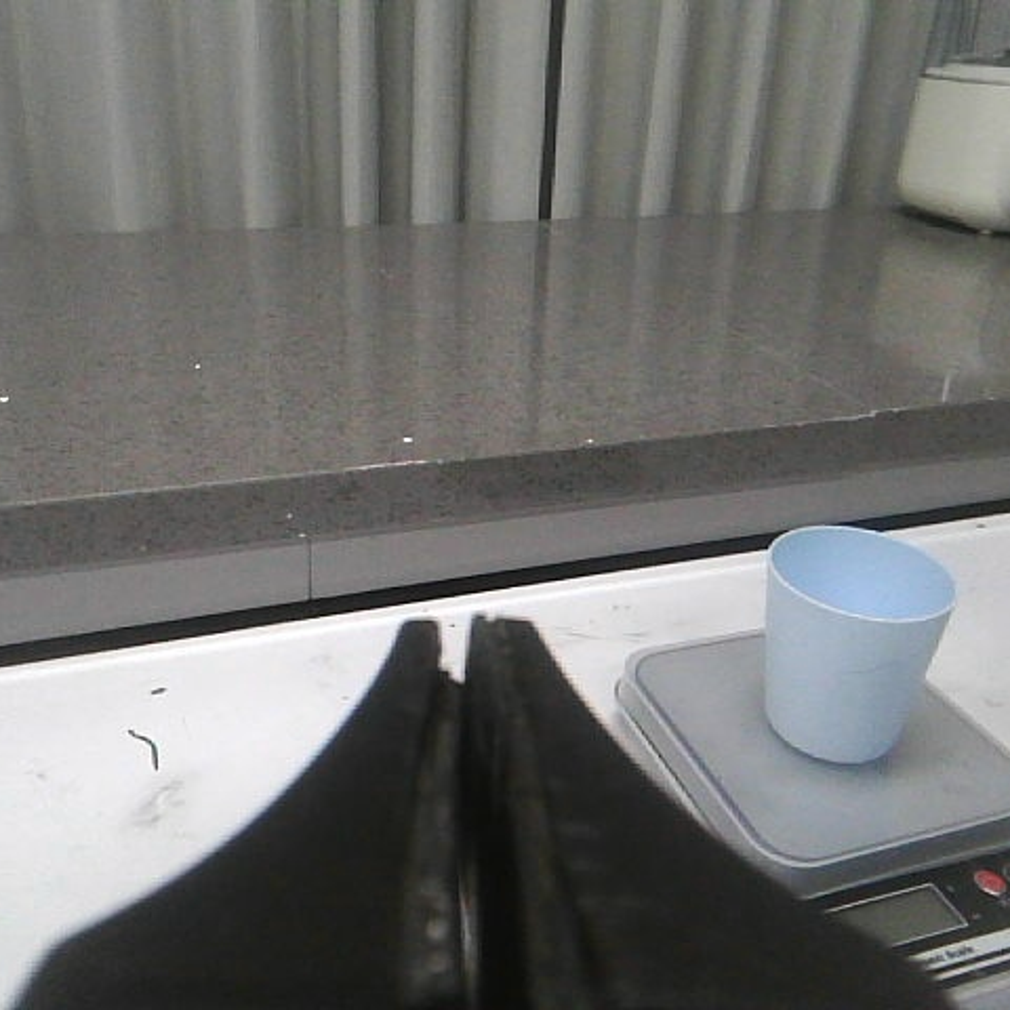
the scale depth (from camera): 42.1 cm.
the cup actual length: 10.1 cm.
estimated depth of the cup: 41.7 cm.
